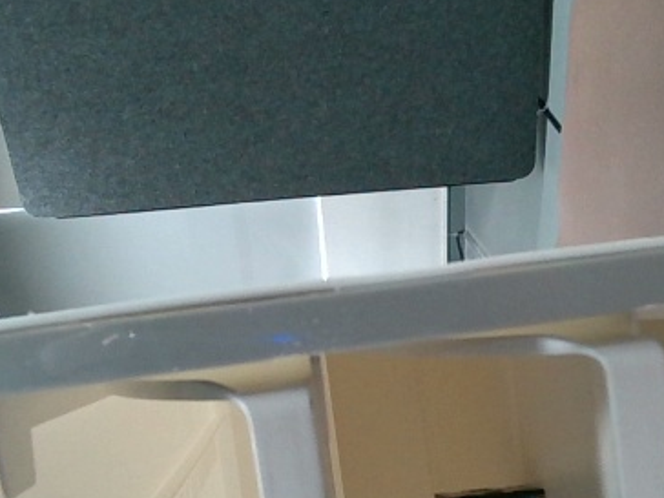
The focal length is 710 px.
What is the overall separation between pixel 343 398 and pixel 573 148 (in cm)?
38.8

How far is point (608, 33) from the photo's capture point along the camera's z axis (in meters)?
0.48

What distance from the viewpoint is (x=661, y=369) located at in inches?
5.08

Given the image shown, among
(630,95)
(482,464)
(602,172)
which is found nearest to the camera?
(482,464)

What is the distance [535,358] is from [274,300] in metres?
0.09

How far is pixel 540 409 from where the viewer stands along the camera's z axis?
0.19m

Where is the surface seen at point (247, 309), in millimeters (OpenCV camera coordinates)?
(-14, 10, 118)

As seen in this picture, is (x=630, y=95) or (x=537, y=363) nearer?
(x=537, y=363)

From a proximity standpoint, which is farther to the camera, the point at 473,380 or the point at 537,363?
the point at 473,380

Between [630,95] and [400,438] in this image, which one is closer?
[400,438]

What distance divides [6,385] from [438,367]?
14.6 centimetres

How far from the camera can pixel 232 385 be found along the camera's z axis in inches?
4.91

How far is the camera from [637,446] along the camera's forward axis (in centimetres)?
13.0

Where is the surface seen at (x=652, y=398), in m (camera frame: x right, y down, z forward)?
(0.061, 0.028, 0.129)

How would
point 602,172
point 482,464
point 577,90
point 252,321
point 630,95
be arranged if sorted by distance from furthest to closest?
point 577,90, point 602,172, point 630,95, point 482,464, point 252,321

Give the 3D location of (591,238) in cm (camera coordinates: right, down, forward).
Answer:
(19.6, -0.8, 52.6)

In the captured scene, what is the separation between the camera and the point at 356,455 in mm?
236

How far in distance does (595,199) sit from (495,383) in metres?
0.34

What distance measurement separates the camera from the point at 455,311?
0.395 feet

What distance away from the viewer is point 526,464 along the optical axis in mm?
213

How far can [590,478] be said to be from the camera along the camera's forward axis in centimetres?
15.2
